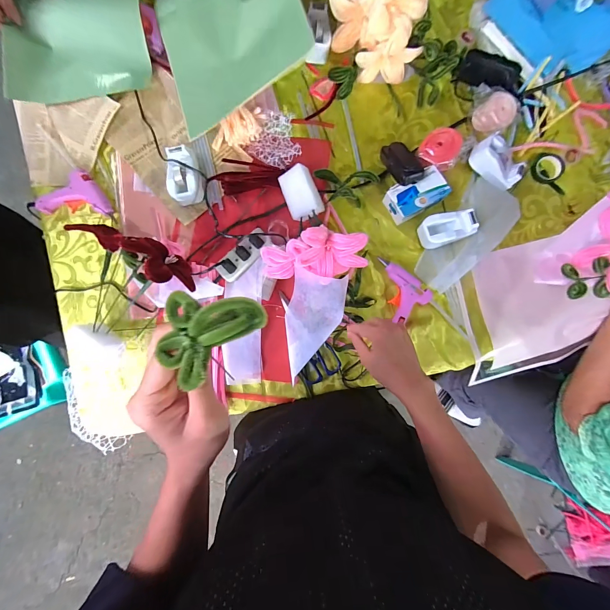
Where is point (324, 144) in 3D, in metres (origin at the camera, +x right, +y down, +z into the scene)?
(0.040, -0.320, 0.611)

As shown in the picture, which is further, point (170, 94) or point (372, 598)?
point (170, 94)

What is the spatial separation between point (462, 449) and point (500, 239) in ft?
1.364

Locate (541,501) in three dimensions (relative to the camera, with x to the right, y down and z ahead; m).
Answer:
(0.965, 0.803, 1.248)

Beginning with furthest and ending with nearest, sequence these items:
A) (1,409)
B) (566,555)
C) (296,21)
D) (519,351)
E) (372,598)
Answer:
(566,555) > (1,409) > (519,351) > (296,21) > (372,598)

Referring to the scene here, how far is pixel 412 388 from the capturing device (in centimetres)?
38.9

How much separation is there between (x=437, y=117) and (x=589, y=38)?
0.319 meters

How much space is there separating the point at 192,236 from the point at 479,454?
140.2 cm

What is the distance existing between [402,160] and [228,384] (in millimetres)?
517

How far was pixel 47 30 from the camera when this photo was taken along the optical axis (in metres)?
0.580

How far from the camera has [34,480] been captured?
123.6 centimetres

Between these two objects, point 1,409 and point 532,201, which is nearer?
point 532,201

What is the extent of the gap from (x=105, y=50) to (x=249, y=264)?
19.99 inches

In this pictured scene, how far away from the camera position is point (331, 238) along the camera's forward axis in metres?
0.476

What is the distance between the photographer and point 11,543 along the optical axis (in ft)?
3.924

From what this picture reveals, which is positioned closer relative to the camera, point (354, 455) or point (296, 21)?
point (354, 455)

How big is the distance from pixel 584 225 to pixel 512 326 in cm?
19.5

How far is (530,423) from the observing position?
80.2cm

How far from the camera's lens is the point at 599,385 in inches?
24.07

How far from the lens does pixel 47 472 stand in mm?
1237

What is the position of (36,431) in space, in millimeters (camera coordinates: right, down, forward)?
(-1081, 511, 1233)

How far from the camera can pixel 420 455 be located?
408 millimetres

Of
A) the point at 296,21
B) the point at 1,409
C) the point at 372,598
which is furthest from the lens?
the point at 1,409
